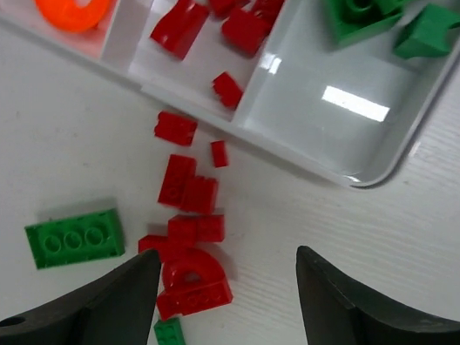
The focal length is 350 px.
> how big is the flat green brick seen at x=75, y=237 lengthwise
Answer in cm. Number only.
6.4
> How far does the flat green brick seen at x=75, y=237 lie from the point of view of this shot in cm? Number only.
23.2
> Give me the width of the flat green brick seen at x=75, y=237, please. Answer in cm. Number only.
3.2
